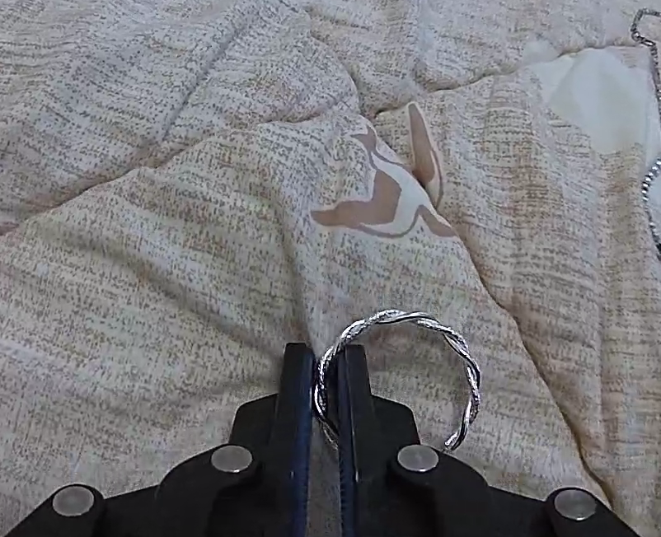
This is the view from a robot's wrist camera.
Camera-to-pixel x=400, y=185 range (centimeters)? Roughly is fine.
13 cm
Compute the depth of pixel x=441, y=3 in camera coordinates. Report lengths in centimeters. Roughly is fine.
17 cm
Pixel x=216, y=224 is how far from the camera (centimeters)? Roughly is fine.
12 cm
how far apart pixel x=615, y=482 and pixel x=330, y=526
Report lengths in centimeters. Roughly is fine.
8 cm
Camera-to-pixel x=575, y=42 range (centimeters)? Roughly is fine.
18 cm
